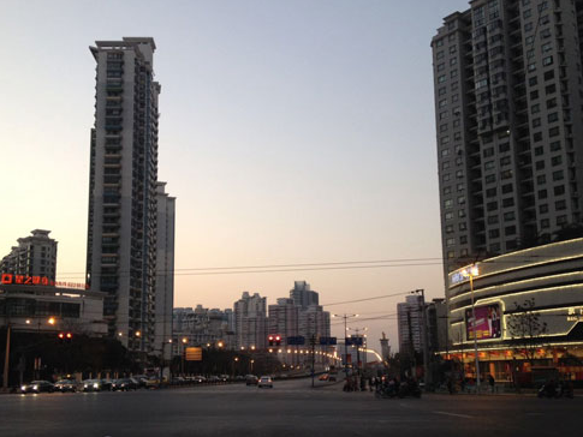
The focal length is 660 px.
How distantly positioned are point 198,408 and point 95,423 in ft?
32.2

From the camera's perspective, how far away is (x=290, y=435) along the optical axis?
57.0 ft

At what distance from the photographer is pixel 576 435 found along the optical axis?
56.0 feet

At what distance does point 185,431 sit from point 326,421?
214 inches

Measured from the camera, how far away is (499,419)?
22.3 metres

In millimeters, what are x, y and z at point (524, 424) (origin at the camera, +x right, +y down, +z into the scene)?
(7001, 6201, 20170)

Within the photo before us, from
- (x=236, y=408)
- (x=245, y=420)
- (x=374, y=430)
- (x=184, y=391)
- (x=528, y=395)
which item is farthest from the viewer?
(x=184, y=391)

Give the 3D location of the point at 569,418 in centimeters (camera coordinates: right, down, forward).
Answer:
(952, 687, 2308)

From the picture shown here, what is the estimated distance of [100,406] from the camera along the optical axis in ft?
111

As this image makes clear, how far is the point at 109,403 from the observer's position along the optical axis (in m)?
37.0

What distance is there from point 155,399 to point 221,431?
2796 centimetres

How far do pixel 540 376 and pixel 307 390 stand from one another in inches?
954

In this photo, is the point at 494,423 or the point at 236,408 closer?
the point at 494,423

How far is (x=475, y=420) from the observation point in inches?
862

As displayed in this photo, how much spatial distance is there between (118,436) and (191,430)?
248 cm

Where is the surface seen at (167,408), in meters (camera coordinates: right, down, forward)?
(-5.89, 9.07, 31.37)

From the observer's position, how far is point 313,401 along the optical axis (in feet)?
132

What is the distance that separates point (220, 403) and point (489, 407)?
14.3m

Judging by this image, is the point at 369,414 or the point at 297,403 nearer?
the point at 369,414

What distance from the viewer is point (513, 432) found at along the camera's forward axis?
689 inches

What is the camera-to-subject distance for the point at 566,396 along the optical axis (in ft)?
146

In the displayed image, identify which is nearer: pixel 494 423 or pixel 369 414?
pixel 494 423

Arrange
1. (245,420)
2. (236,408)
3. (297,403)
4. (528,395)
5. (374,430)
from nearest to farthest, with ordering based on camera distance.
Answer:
(374,430), (245,420), (236,408), (297,403), (528,395)
